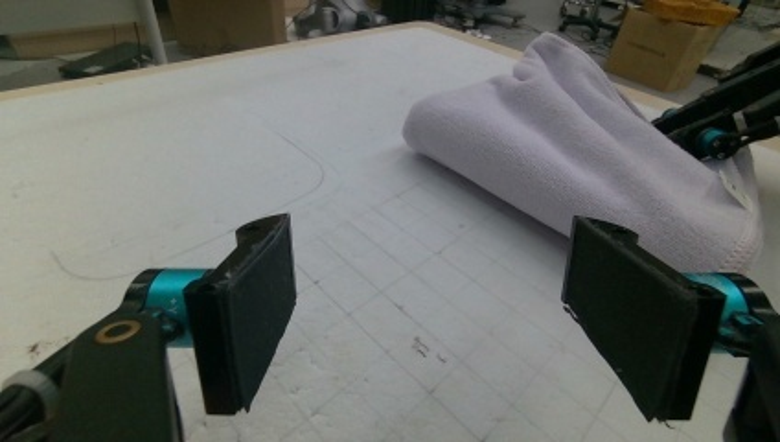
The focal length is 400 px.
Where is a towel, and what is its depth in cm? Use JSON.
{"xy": [587, 146], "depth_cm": 21.9}
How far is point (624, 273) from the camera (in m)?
0.081
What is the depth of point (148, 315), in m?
0.064
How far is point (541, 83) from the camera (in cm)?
24.6
